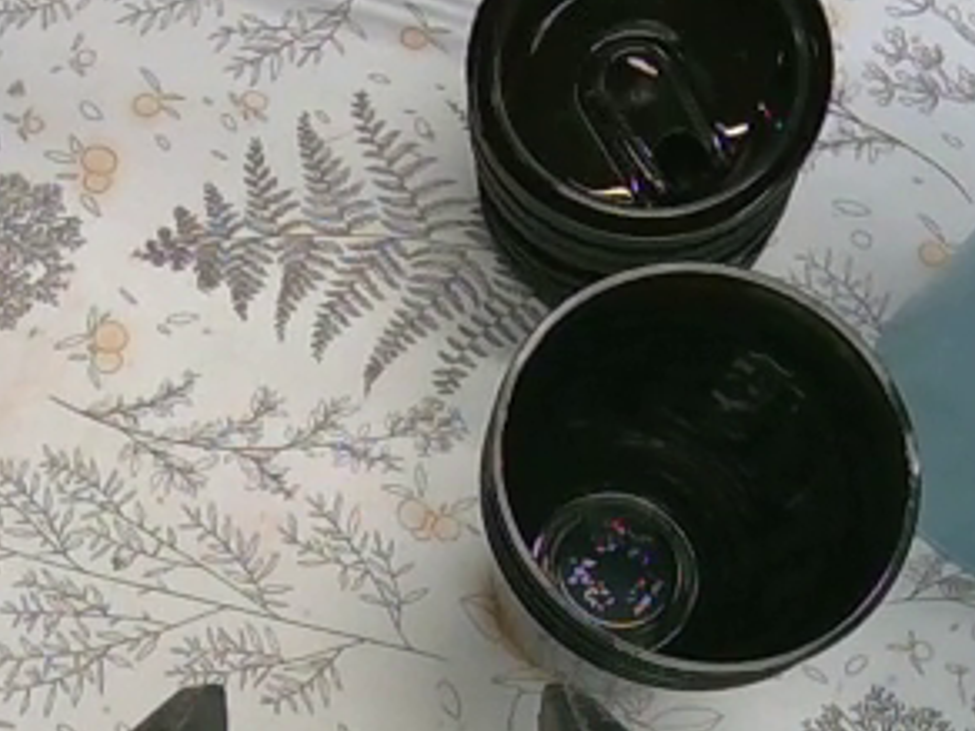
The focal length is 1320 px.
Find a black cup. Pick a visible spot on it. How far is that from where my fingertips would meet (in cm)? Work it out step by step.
Where the fingertips would meet: pixel (379, 721), depth ≈ 14.9 cm
Black cup: pixel (699, 462), depth ≈ 33.7 cm
Forward = object depth - fingertip depth = 33.7 - 14.9 = 18.8 cm
Right of the fingertips ≈ 8.0 cm
Down from the fingertips ≈ -4.2 cm
Total distance = √(forward² + right² + down²) = √(18.8² + 8.0² + (-4.2)²) = 20.9 cm
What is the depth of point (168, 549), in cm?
37.5
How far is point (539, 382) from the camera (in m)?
0.289
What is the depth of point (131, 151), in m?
0.408
